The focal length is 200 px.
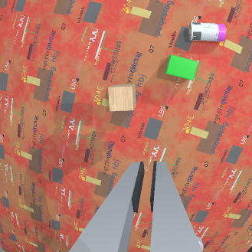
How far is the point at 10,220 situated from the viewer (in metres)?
0.571

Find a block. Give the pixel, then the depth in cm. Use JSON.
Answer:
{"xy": [181, 67], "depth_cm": 30.7}

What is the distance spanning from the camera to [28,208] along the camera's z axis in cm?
53.1

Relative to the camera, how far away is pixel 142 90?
0.379 meters

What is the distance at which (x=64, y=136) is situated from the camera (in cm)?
43.4

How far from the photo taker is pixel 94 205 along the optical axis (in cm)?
48.0

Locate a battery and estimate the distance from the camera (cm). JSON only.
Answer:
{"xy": [207, 31], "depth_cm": 29.7}

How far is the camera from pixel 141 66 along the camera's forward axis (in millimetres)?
365

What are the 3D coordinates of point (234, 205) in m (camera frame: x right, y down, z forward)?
(0.264, 0.200, 0.423)

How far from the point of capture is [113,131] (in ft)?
1.353

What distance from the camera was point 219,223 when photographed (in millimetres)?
447
